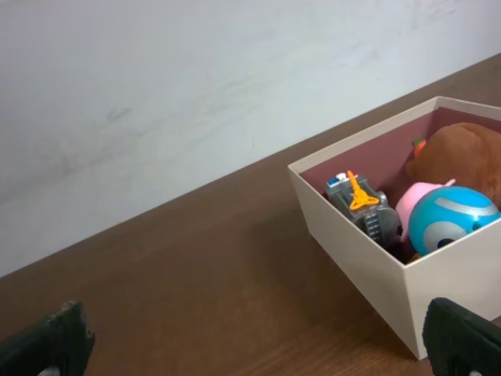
For the blue ball versus the brown plush, the item nearer the tool tip is the blue ball.
